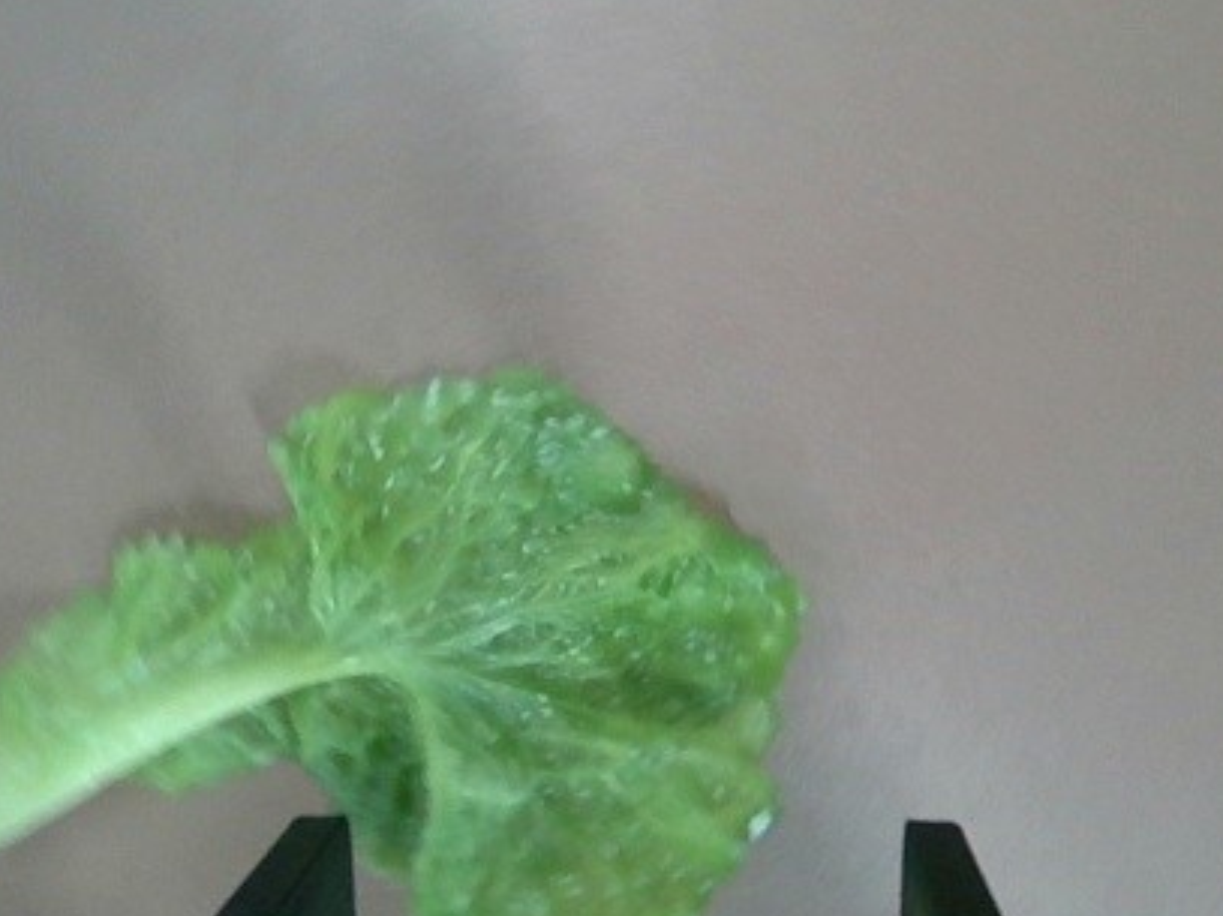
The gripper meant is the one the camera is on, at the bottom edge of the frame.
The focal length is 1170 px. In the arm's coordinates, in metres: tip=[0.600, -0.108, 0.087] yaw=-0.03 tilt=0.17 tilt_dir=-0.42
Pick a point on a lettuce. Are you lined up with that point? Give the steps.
Lettuce: at (503, 641)
Going straight down, the gripper lands at: (588, 708)
Offset right in the image ≈ -0.017 m
Offset up in the image ≈ 0.015 m
Image right, in the arm's axes = (cos(yaw), sin(yaw)) = (cos(-0.03), sin(-0.03)) = (1.000, -0.030)
Image up, in the arm's axes = (-sin(yaw), cos(yaw)) = (0.030, 1.000)
Move = offset right · image right + offset up · image up = -0.017 · (1.000, -0.030) + 0.015 · (0.030, 1.000) = (-0.017, 0.016) m
Goal = tip + move = (0.600, -0.108) + (-0.017, 0.016) = (0.583, -0.092) m
Distance to move = √((-0.017)² + 0.016²) = 0.023 m
Lined up (within 0.02 m)? 0.023 ≥ 0.02, so no
